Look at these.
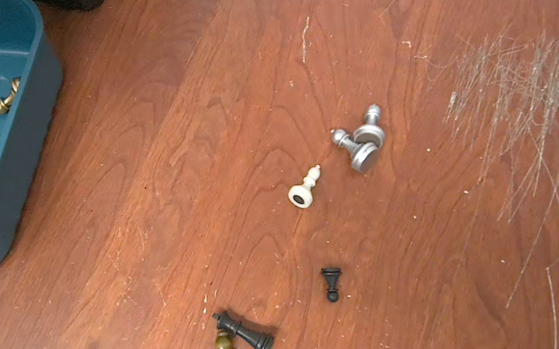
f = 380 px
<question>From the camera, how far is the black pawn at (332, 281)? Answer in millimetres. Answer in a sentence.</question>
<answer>That's 294 mm.</answer>
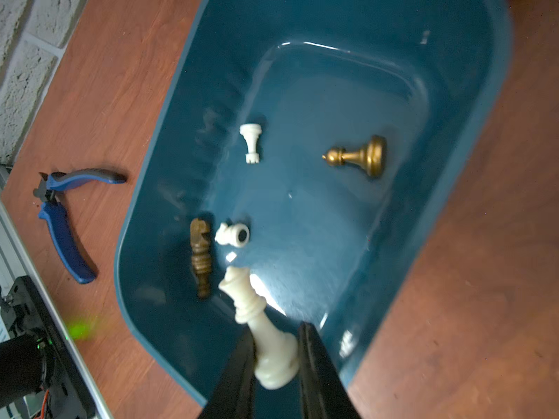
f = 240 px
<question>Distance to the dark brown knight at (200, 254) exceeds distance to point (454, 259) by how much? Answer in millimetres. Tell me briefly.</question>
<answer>Close to 52 mm.</answer>
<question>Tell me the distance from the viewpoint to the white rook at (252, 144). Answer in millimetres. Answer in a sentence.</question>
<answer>The white rook at (252, 144) sits about 187 mm away.</answer>
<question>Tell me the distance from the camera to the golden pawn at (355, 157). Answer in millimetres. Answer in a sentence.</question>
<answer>The depth is 159 mm.</answer>
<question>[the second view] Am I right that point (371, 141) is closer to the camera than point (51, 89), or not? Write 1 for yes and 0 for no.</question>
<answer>1</answer>
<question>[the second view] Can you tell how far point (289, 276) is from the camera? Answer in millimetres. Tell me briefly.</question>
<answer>Somewhere near 182 mm.</answer>
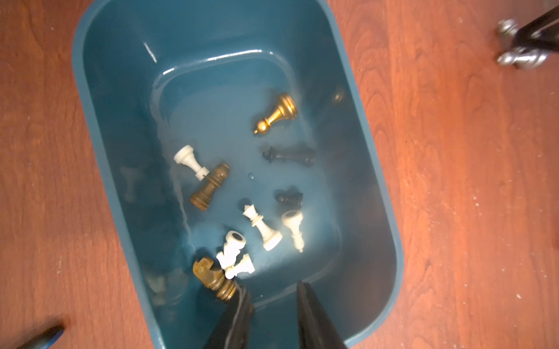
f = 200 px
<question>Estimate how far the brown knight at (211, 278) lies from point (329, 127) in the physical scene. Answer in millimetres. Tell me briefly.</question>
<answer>156 mm or so.</answer>
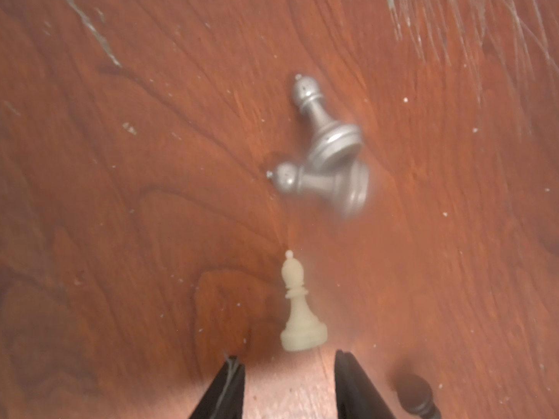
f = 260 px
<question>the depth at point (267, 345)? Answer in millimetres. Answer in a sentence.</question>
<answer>That's 118 mm.</answer>
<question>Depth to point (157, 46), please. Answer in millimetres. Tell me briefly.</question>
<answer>121 mm from the camera.</answer>
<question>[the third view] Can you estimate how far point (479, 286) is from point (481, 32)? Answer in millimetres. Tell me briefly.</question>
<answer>About 284 mm, straight-line.</answer>
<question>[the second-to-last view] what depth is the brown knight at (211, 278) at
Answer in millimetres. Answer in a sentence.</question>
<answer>That's 162 mm.</answer>
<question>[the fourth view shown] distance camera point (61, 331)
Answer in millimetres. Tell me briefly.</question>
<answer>Maybe 110 mm.</answer>
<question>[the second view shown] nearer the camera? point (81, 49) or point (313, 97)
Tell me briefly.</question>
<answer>Going with point (313, 97).</answer>
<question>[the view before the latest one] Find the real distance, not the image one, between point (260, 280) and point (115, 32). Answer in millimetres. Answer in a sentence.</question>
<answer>It's about 204 mm.</answer>
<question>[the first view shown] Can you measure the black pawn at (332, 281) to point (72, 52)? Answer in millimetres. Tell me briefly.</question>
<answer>Straight line: 324 mm.</answer>
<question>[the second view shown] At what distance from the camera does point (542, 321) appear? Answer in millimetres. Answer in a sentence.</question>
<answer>Its depth is about 136 mm.</answer>
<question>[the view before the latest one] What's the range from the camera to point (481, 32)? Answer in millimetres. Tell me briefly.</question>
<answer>239 mm.</answer>
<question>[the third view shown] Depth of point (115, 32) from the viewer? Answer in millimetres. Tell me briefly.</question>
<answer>Approximately 126 mm.</answer>
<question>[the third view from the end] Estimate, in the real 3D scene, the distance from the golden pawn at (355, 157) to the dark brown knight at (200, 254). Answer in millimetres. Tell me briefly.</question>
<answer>144 mm</answer>
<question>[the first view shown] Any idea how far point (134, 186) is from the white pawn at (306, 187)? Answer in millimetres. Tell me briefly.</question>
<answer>roughly 147 mm</answer>
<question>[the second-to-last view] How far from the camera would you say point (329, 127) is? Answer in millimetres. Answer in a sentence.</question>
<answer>It's roughly 169 mm from the lens.</answer>
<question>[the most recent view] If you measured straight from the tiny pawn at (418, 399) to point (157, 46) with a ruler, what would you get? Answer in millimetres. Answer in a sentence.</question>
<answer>My estimate is 201 mm.</answer>
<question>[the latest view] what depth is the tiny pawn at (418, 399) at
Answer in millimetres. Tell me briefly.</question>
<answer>About 124 mm.</answer>
